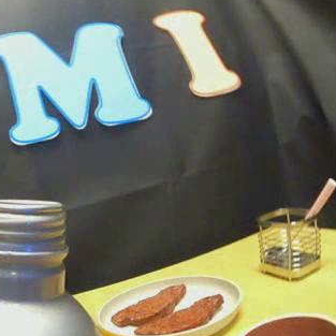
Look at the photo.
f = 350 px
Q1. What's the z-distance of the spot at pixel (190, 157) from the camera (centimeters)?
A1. Around 81.5 cm.

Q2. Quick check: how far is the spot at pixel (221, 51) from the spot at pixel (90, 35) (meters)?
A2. 0.379 m or so.

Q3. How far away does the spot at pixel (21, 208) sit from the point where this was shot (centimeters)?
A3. It's roughly 9.0 cm from the lens.

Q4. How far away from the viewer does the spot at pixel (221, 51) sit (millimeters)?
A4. 954 mm from the camera.

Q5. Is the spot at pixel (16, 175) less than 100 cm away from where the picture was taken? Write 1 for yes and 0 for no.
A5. 1

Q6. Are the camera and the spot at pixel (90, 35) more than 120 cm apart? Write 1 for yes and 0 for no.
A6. 0

